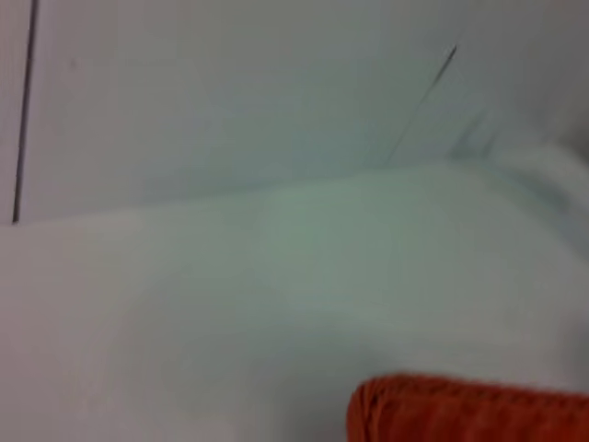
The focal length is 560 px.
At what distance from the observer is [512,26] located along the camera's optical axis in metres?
0.496

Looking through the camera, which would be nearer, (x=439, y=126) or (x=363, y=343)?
(x=363, y=343)

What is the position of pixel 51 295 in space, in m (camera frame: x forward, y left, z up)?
(0.357, 0.150, -0.045)

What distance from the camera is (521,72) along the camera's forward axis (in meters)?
0.562

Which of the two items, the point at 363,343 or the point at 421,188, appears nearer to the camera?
the point at 363,343

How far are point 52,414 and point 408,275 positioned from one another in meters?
0.297

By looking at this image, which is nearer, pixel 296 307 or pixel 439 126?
pixel 296 307

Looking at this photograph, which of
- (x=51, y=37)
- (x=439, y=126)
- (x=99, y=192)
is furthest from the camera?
(x=439, y=126)

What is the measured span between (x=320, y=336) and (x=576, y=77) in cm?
44.0

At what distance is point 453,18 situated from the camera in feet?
1.469

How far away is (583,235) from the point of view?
0.636m

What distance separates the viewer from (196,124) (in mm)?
393

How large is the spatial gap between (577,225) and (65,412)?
1.891 feet

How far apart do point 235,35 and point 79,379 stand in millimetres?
225

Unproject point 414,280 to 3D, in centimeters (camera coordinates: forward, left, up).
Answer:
(48.2, -10.8, -4.9)

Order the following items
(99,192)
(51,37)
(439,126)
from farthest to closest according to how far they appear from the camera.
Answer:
(439,126), (99,192), (51,37)

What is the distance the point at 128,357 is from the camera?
344 mm

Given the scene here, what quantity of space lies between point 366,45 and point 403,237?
18.4 centimetres

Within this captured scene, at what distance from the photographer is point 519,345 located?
465 mm

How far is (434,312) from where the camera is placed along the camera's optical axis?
0.460m

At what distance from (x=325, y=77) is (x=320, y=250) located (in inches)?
5.57

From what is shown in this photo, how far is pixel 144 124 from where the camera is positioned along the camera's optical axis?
36.9 centimetres

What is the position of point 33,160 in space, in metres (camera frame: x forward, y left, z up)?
(0.345, 0.155, 0.038)
